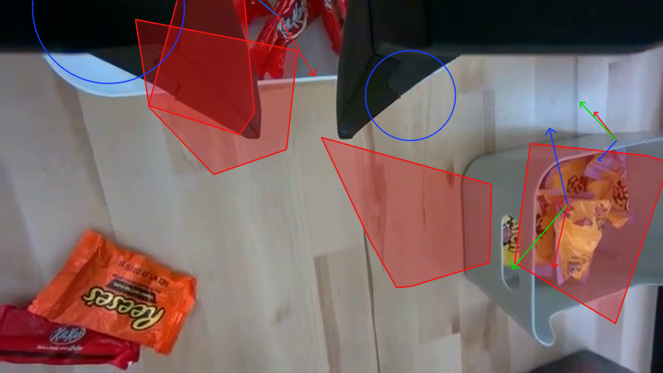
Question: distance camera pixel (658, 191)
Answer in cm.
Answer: 30.3 cm

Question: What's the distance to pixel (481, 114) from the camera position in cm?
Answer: 28.4 cm

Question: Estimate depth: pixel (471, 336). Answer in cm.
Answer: 32.3 cm

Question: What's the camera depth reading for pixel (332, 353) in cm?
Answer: 28.2 cm

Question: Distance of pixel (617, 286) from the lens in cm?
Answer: 29.0 cm

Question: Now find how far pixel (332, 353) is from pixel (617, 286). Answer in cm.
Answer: 25.6 cm

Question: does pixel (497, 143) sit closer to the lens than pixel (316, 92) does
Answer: no

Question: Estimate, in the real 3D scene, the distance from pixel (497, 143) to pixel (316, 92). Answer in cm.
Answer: 16.8 cm

